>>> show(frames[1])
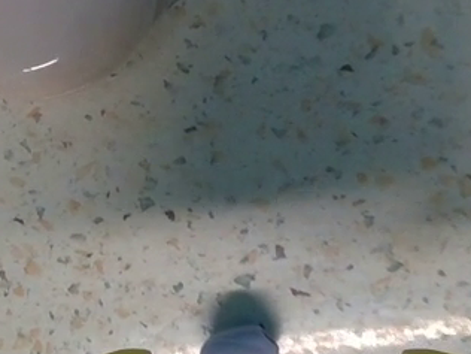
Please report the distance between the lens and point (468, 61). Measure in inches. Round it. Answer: 4 inches
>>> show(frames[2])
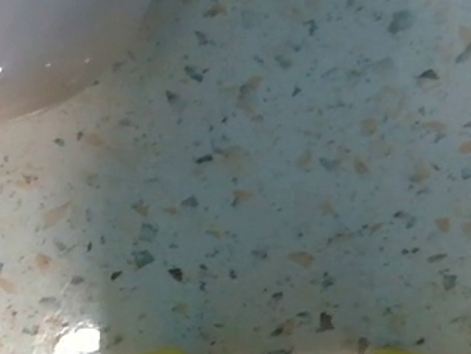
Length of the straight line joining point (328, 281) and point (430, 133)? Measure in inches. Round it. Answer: 1 inch
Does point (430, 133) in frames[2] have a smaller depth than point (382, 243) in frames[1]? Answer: yes
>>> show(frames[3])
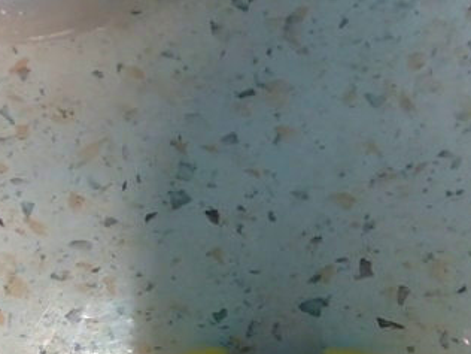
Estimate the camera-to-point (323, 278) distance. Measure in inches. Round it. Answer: 3 inches
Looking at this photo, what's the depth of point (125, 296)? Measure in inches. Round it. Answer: 4 inches
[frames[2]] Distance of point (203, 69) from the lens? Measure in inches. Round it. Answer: 3 inches
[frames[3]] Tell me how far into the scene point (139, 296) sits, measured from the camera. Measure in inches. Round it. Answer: 4 inches
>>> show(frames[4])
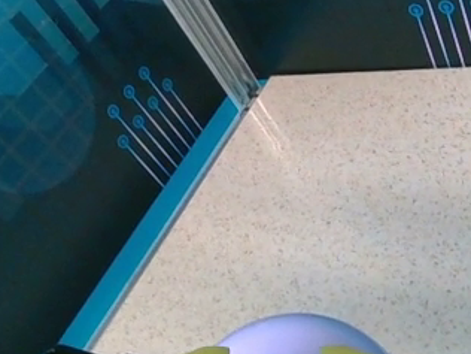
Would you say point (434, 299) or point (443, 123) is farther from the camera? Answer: point (443, 123)
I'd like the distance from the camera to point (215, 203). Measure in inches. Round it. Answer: 30 inches
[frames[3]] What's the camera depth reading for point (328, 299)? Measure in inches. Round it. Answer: 4 inches
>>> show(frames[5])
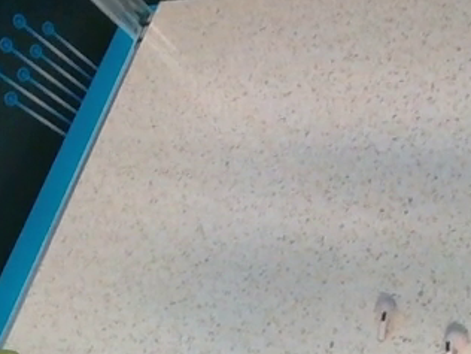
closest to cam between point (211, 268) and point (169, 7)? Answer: point (211, 268)
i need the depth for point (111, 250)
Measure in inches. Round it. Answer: 26 inches
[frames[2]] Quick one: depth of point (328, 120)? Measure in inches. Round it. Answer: 3 inches
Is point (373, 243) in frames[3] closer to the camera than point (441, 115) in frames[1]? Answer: yes
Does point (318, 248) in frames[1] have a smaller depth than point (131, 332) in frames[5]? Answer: yes
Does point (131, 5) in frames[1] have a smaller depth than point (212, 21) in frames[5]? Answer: yes
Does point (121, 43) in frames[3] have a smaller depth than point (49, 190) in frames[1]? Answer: yes
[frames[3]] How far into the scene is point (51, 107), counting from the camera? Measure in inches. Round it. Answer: 3 inches
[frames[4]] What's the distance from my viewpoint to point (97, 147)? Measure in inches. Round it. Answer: 30 inches
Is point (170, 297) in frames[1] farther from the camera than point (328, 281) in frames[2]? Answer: yes
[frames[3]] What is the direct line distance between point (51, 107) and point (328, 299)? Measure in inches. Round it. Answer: 2 inches
